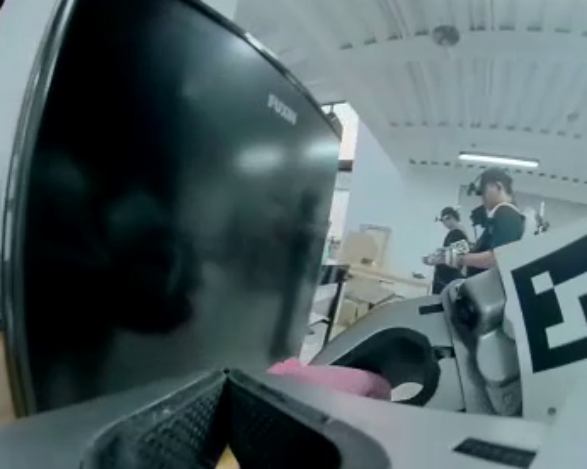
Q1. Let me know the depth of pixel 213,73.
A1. 0.188 metres

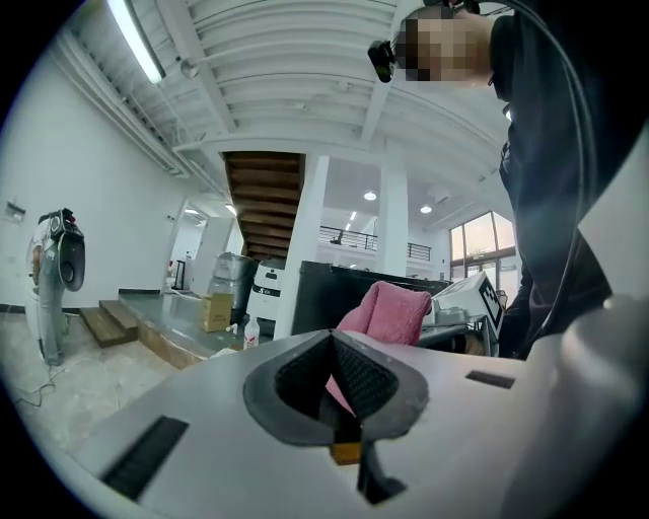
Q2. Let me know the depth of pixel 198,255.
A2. 3.154 metres

